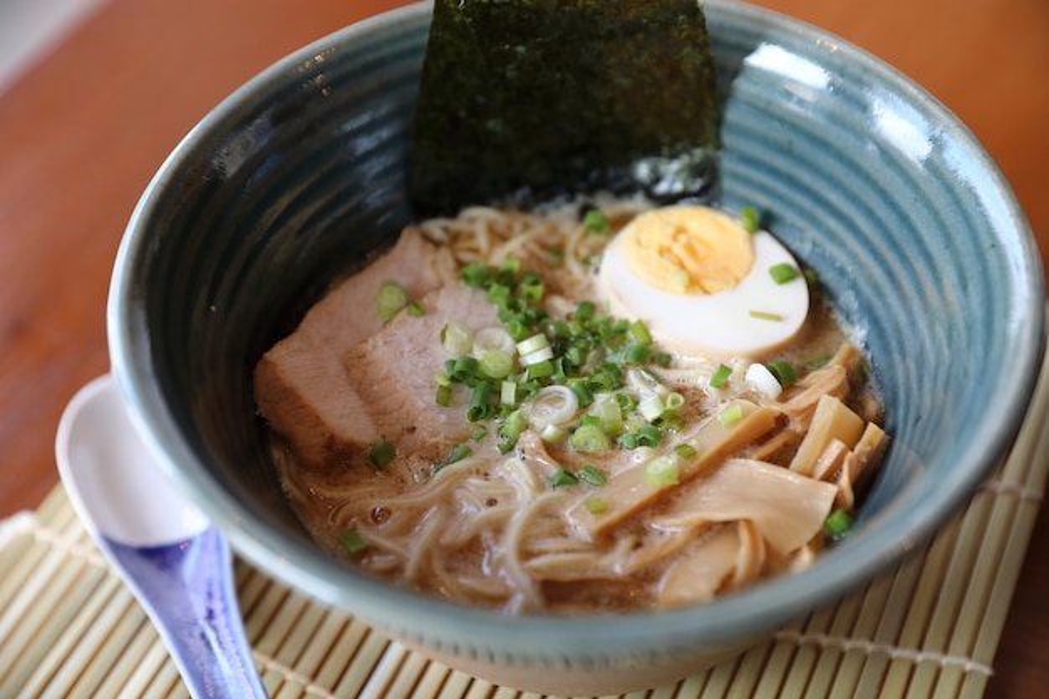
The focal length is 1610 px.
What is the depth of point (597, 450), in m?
0.360
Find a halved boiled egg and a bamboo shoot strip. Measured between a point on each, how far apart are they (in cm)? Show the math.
Halved boiled egg: pixel (704, 284), depth ≈ 38.7 cm
Bamboo shoot strip: pixel (701, 463), depth ≈ 34.5 cm
Gap in the image plane ≈ 4.1 cm
Depth gap = 38.7 - 34.5 = 4.2 cm
Total distance = sqrt(gap in the image plane^2 + depth gap^2) = sqrt(4.1^2 + 4.2^2) = 5.9 cm
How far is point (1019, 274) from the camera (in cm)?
31.0
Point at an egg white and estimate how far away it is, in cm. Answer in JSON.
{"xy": [713, 309], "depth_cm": 38.2}
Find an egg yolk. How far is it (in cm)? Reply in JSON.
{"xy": [687, 250], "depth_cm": 39.0}
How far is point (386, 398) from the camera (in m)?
0.372
